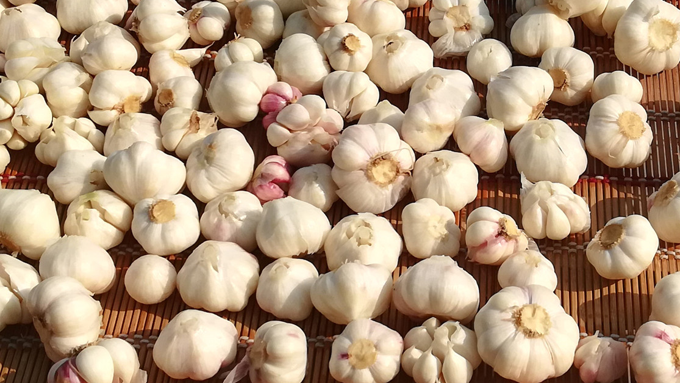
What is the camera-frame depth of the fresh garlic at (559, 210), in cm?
85.1
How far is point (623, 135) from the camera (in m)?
0.87
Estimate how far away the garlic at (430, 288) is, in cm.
71.6
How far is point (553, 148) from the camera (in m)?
0.82
